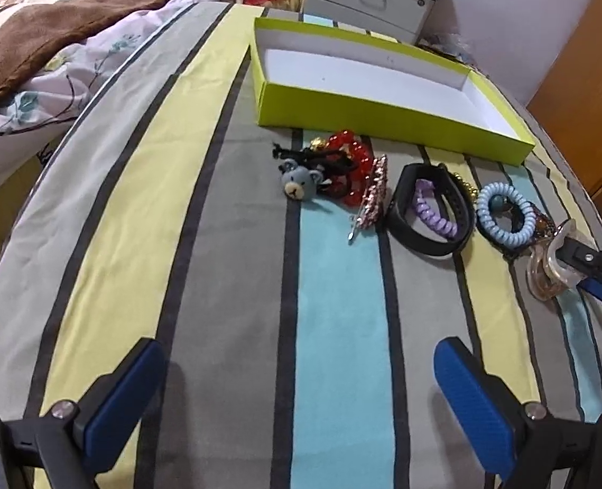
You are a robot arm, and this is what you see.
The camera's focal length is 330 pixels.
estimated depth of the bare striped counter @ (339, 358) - 13.4 cm
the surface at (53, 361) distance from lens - 9.9 cm
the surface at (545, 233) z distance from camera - 22.5 cm
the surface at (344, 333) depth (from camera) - 14.2 cm
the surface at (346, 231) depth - 17.6 cm
